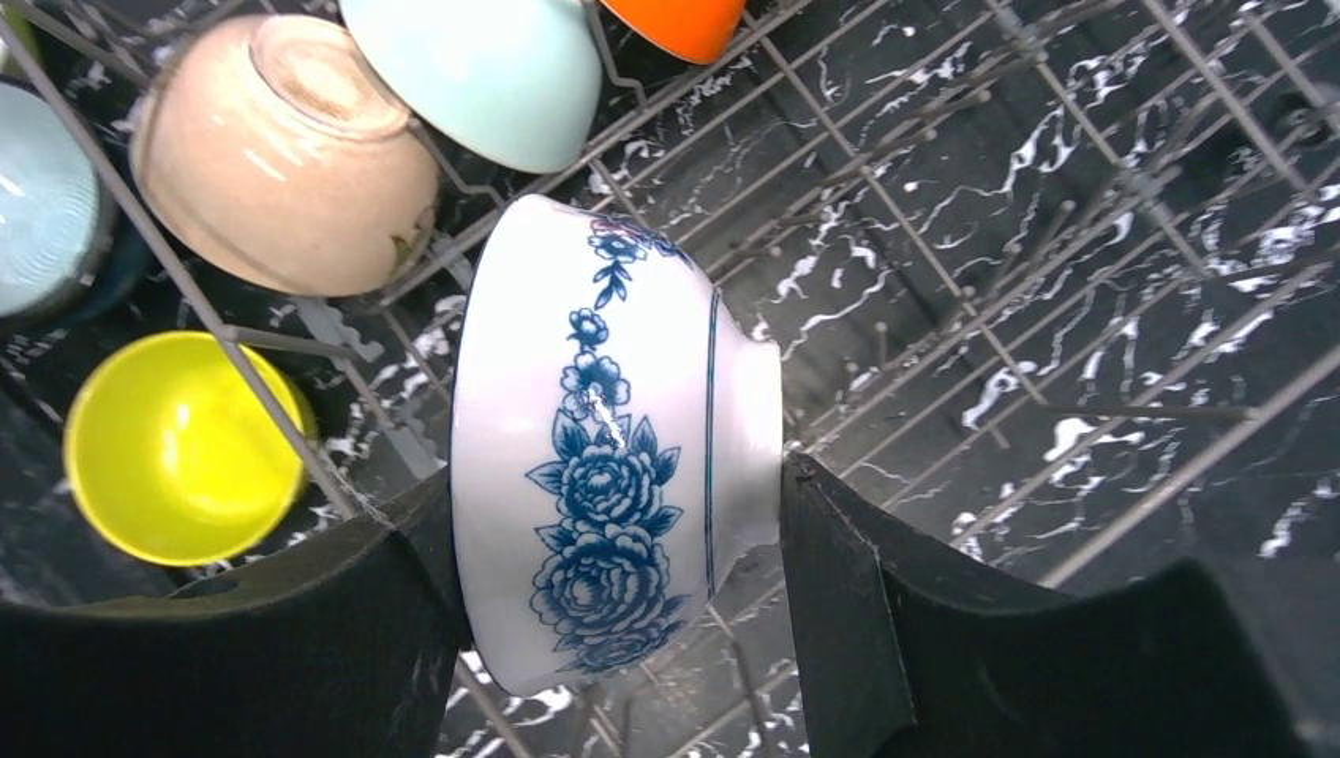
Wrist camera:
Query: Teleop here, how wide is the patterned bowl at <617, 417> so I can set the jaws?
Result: 2.5 inches
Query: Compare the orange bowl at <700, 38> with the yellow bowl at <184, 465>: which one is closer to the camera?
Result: The orange bowl
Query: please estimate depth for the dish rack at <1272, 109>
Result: 15.5 inches
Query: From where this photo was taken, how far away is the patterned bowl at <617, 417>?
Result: 4.7 inches
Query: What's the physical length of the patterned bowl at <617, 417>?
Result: 3.6 inches
